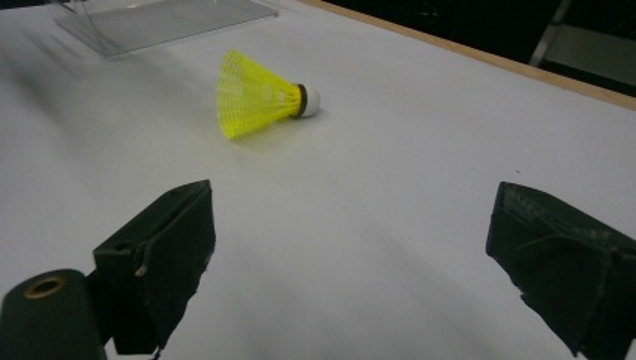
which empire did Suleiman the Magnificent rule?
The Ottoman Empire.
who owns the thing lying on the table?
Can't tell from the photo.
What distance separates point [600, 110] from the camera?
0.319 metres
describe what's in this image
A yellow shuttlecock with a white tip lies on a white surface beyond two dark gripper jaws, with a clear plastic item at the top left.
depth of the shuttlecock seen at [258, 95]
0.246 metres
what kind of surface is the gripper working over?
A plain white tabletop or sheet with a wood-coloured edge at the back.
